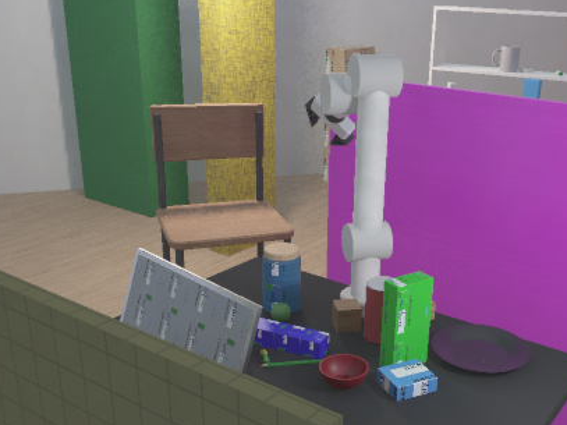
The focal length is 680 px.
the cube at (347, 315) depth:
1.35 m
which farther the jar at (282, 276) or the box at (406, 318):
the jar
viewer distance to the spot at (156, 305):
1.19 m
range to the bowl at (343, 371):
1.20 m
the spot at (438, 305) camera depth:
1.81 m
